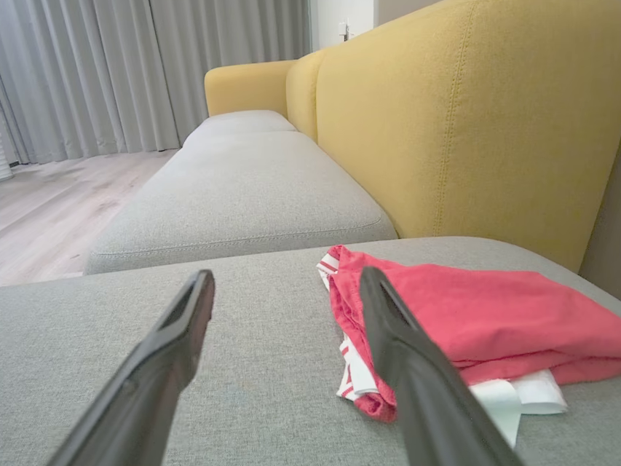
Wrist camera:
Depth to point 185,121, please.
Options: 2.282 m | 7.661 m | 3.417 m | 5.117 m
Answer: 3.417 m
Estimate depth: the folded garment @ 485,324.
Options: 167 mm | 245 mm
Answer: 245 mm
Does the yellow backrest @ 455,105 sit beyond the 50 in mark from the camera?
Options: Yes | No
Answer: No
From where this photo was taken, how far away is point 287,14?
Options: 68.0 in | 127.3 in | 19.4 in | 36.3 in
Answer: 127.3 in
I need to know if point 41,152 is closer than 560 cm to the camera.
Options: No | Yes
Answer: Yes
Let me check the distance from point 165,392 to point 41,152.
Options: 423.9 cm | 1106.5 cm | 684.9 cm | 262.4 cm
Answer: 423.9 cm
